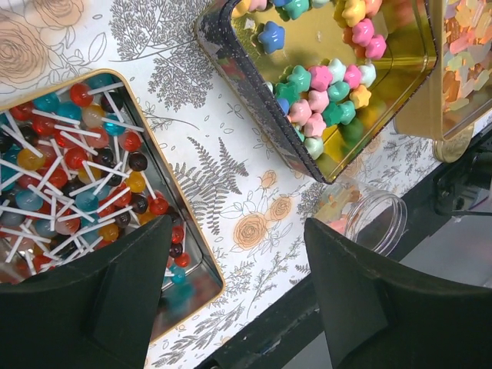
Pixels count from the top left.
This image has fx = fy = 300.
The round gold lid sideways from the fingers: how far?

30.2 centimetres to the right, approximately.

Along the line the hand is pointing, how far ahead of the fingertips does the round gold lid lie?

Estimated 23.8 centimetres.

